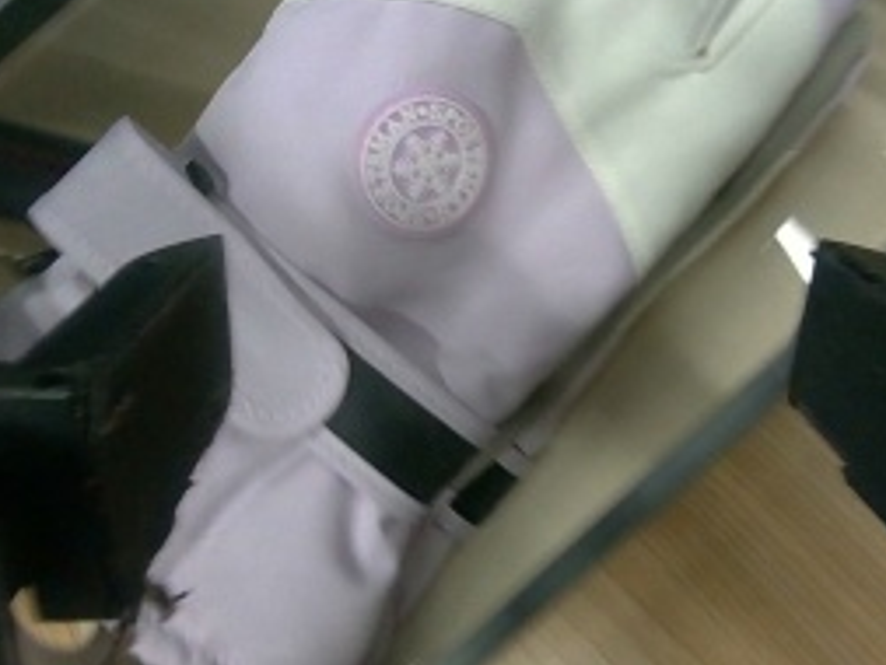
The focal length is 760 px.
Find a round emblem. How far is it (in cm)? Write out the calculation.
Location: (425, 152)
Opposite edges: (425, 99), (425, 232)
Span in pixels = 232 − 99 = 133 px
Physical span ≈ 2.8 cm
Depth = focal length × physical span ÷ span in pixels = 760 × 2.8 ÷ 133 = 16.0 cm
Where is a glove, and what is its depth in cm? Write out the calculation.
Location: (495, 103)
Opposite edges: (238, 73), (586, 326)
Span in pixels = √((586 − 238)² + (326 − 73)²) = 430 px
Physical span ≈ 9.8 cm
Depth = focal length × physical span ÷ span in pixels = 760 × 9.8 ÷ 430 = 17.3 cm
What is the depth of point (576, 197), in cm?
16.1
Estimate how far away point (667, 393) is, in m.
0.198
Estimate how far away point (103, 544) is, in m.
0.067
